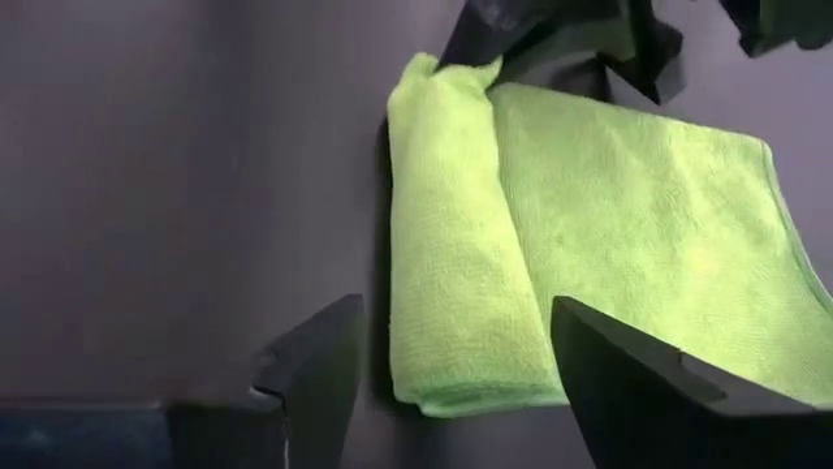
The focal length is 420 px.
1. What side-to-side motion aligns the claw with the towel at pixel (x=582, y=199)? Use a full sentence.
The sideways correction needed to align the end effector with the towel at pixel (x=582, y=199) is 6.7cm to the right.
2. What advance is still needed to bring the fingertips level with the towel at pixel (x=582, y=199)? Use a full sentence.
For the fingertips to be even with the towel at pixel (x=582, y=199), the arm must advance 9.7cm.
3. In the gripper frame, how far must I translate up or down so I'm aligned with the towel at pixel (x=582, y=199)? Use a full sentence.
For the arm to point straight at the towel at pixel (x=582, y=199), its up/down shift in the gripper's own frame is 0.2cm up.
